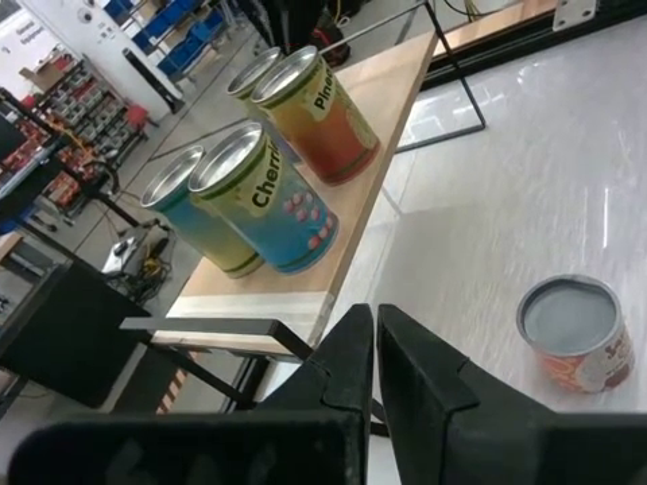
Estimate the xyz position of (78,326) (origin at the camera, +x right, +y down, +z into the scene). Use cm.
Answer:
(-135.2, 46.7, 243.1)

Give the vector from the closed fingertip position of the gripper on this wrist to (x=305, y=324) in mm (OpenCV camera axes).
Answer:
(-25, 34, 183)

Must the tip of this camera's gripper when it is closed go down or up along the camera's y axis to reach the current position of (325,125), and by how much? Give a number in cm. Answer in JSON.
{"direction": "up", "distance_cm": 11.3}

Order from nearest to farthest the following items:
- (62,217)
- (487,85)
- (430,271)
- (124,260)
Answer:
(430,271) < (487,85) < (124,260) < (62,217)

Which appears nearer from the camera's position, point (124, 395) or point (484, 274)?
point (484, 274)

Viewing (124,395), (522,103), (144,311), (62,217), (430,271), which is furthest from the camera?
(62,217)

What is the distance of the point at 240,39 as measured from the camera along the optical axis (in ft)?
18.430

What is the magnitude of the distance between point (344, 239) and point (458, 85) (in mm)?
454

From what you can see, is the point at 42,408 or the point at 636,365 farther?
the point at 42,408

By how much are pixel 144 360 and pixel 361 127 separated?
2.444 metres

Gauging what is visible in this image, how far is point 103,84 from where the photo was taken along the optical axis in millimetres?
4972

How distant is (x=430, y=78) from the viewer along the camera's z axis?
70.3cm

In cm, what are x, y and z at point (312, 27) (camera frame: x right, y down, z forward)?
(-1.1, -21.7, 44.1)

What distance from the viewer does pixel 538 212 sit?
1.399 ft

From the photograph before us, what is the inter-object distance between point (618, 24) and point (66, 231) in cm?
474.8

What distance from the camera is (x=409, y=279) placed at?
1.546ft

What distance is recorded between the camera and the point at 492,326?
37.5 cm

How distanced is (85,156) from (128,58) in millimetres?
1470

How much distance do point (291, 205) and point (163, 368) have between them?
2.234 meters

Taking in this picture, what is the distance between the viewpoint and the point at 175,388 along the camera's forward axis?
82.52 inches

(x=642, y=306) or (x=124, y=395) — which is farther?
(x=124, y=395)

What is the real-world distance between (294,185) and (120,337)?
262.3 centimetres

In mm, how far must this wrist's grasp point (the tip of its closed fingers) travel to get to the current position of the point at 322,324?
186

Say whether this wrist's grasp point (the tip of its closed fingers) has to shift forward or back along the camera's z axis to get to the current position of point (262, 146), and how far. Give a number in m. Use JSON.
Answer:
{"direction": "forward", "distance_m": 0.182}

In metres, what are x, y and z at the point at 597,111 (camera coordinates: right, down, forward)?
(0.298, -0.143, 0.465)

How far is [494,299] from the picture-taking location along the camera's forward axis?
1.289 ft

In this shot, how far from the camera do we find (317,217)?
32.6 cm
